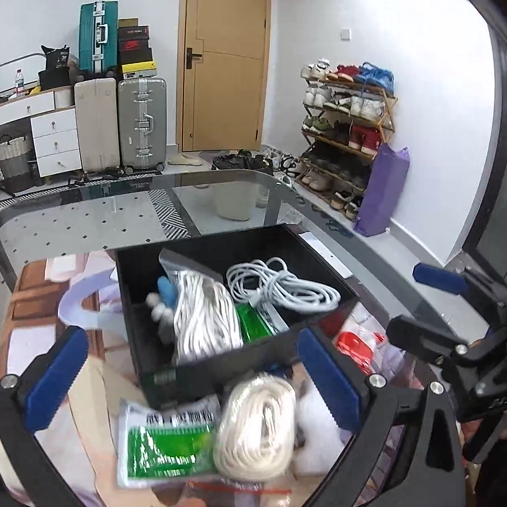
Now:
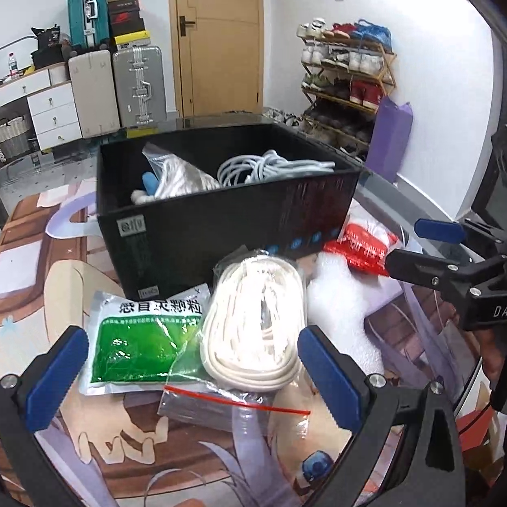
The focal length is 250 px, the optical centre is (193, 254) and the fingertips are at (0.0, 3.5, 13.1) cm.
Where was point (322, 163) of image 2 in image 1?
[327, 292]
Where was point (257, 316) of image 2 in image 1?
[258, 431]
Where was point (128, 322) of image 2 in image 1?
[154, 432]
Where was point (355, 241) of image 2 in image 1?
[345, 351]
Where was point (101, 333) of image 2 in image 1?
[131, 440]
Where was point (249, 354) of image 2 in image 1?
[251, 458]
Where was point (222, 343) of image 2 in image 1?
[231, 451]
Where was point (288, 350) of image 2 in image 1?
[280, 452]
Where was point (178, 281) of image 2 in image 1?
[193, 394]
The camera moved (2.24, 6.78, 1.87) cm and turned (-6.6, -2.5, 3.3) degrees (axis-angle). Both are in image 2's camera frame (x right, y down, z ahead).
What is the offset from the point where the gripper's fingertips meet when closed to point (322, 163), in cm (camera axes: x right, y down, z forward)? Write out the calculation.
Match in image 1: (327, 292)
Lens distortion: too large to triangulate
Estimated depth ~ 15.8 cm
Right of the camera ~ 9.5 cm
Down from the camera ~ -6.7 cm
Offset = (right, down, depth) - fingertips = (9.5, -6.7, 15.8) - (0.0, 3.5, 13.1) = (9.5, -10.2, 2.7) cm
If I closed now, would that point be between the fingertips? no
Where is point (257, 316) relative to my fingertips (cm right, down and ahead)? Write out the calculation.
Match in image 1: (258, 431)
Lens distortion: too large to triangulate
Estimated depth ~ 12.6 cm
Right of the camera ~ 3.3 cm
Down from the camera ~ 3.3 cm
Offset = (right, down, depth) - fingertips = (3.3, 3.3, 12.6) - (0.0, 3.5, 13.1) = (3.3, -0.2, -0.5) cm
If I closed now, would that point be between the fingertips? maybe
